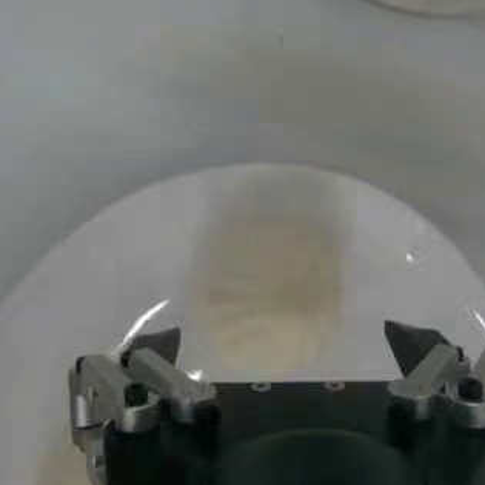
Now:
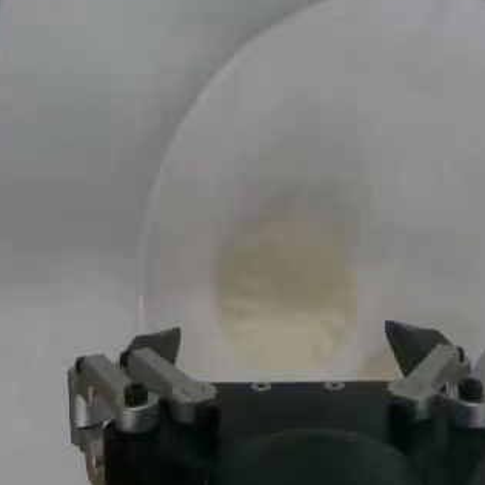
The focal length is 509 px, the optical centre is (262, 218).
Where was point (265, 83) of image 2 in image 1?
[99, 264]
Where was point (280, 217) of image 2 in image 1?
hidden
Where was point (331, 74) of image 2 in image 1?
[177, 251]
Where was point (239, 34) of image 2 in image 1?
[76, 206]
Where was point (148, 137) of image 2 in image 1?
out of view
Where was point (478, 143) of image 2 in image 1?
[343, 316]
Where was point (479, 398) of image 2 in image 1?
on the gripper
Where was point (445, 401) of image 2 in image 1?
on the gripper
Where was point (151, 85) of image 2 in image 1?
out of view
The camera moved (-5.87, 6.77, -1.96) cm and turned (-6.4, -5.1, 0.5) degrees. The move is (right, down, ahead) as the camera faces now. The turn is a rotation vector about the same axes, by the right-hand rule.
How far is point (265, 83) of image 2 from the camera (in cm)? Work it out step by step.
Same point in image 1: (99, 264)
Lens distortion: small
Corrected for the turn = (99, 264) rotated by (6.4, 5.1, -0.5) degrees = (148, 208)
Disparity in y = 208 − 83 = 125 px
Pixels from centre = 208 − 218 = -10 px
Depth = (focal length × move down − pixels from centre × move ahead) ÷ disparity = (509 × 6.77 − (-10) × (-1.96)) ÷ 125 = (3445.93 − 19.6) ÷ 125 = 3426.33 ÷ 125 = 27.4 cm
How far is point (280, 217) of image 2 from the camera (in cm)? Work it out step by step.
Same point in image 1: hidden, so can't triangulate
Estimated depth ≈ 28.9 cm
